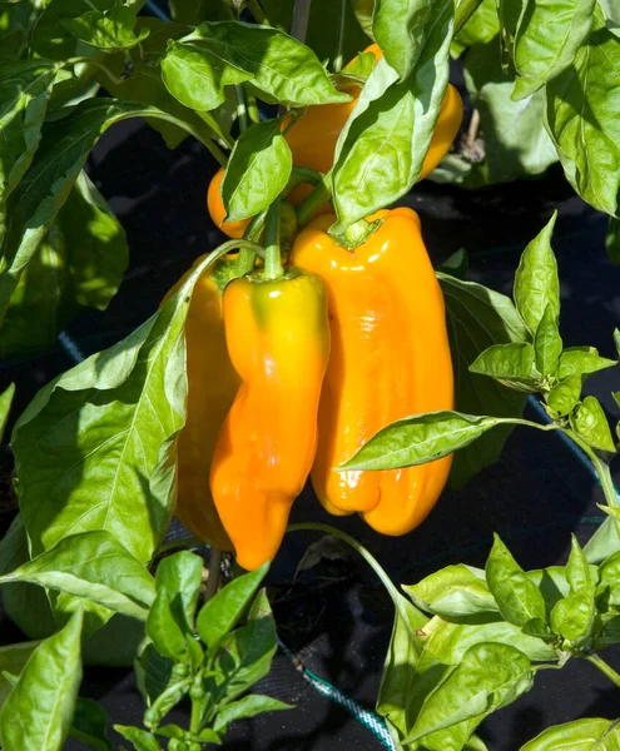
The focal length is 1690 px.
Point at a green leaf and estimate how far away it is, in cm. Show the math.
Position in the image: (108, 439)
Edges: (38, 552), (191, 277)
Apparent size = sqrt((191 - 38)^2 + (552 - 277)^2) = 315 px
Physical size ≈ 14.3 cm
Distance = focal length * physical size / apparent size = 1690 * 14.3 / 315 = 76.7 cm
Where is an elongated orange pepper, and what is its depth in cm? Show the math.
Position in the image: (378, 366)
Edges: (376, 215), (383, 533)
Apparent size = sqrt((383 - 376)^2 + (533 - 215)^2) = 318 px
Physical size ≈ 15.2 cm
Distance = focal length * physical size / apparent size = 1690 * 15.2 / 318 = 80.8 cm
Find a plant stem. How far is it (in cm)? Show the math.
Position in the image: (365, 557)
Edges: (301, 522), (415, 635)
Apparent size = sqrt((415 - 301)^2 + (635 - 522)^2) = 161 px
Physical size ≈ 8.0 cm
Distance = focal length * physical size / apparent size = 1690 * 8.0 / 161 = 84.0 cm
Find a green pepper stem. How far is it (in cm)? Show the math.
Position in the image: (272, 244)
Edges: (272, 278), (274, 200)
Apparent size = sqrt((274 - 272)^2 + (278 - 200)^2) = 78 px
Physical size ≈ 3.5 cm
Distance = focal length * physical size / apparent size = 1690 * 3.5 / 78 = 75.8 cm
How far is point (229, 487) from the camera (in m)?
0.801
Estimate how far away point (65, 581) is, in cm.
62.3
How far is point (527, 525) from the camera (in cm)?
109.6
